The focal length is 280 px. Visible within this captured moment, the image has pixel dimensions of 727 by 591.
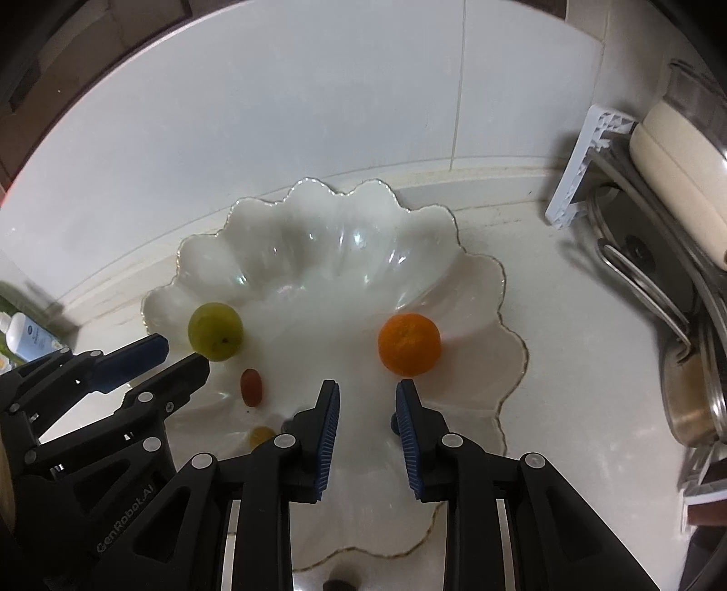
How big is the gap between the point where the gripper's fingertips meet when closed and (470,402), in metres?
0.074

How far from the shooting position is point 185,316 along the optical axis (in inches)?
8.26

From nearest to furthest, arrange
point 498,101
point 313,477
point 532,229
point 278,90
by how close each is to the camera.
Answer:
point 313,477 < point 278,90 < point 498,101 < point 532,229

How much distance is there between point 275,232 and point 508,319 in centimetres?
22.5

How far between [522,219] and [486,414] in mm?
251

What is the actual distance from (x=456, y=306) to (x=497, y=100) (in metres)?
0.207

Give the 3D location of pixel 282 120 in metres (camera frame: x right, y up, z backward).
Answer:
(-0.069, 0.155, -0.180)

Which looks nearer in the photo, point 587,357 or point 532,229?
point 587,357

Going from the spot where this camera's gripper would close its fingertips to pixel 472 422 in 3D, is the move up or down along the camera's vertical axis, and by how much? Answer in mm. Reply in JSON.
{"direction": "down", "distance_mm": 29}

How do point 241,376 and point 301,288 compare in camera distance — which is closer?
point 241,376

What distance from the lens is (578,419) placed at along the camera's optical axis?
179mm

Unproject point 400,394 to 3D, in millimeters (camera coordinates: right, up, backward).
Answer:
(13, -34, -111)

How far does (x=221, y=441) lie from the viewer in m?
0.180

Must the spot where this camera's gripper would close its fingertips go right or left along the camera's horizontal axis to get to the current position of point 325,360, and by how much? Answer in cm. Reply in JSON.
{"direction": "left", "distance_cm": 3.5}

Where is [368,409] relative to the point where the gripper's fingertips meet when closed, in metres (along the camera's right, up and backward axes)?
(0.000, -0.035, -0.067)

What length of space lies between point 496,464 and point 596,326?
246 millimetres

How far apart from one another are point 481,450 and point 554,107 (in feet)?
1.099

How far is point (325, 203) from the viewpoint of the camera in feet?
0.758

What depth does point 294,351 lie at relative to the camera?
0.225m

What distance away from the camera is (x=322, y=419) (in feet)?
0.299

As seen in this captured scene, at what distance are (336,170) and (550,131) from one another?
25.1 centimetres

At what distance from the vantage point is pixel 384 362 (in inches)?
7.75

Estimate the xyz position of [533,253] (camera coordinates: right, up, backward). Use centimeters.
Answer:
(18.1, 6.4, -26.2)

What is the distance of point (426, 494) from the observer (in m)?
0.066

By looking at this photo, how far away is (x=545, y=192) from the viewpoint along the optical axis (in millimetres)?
287

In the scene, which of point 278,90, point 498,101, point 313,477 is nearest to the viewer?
point 313,477

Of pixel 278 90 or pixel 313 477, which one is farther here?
pixel 278 90
